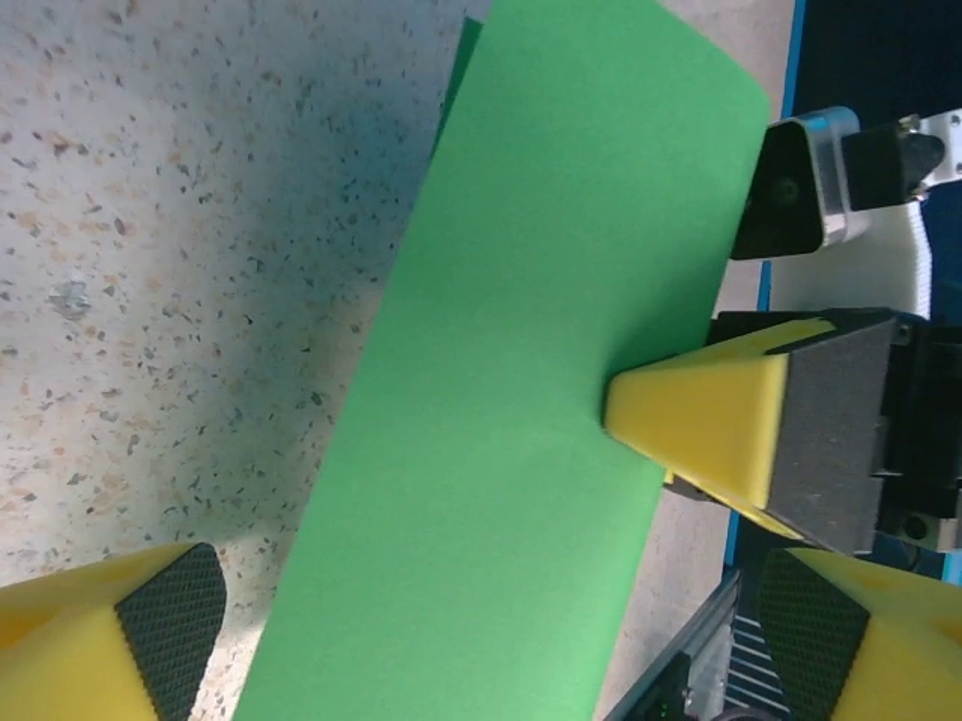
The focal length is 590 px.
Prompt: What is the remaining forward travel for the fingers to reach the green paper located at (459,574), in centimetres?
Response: 3

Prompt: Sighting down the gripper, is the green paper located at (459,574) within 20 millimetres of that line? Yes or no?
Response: No

